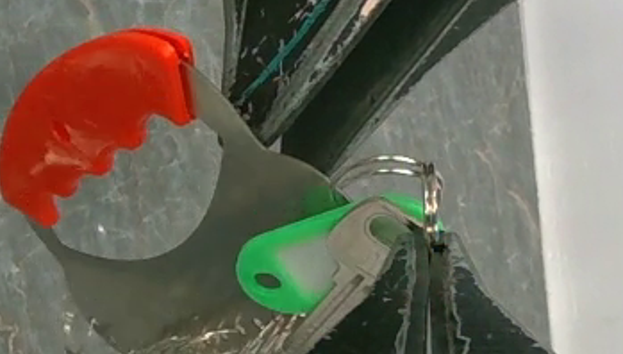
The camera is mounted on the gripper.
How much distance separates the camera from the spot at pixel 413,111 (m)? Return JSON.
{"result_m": 0.76}

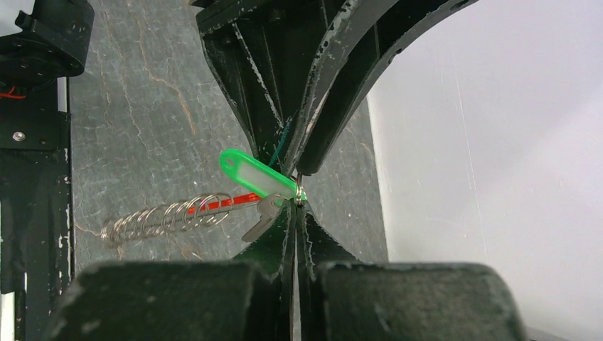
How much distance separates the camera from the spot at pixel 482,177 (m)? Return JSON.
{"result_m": 0.71}

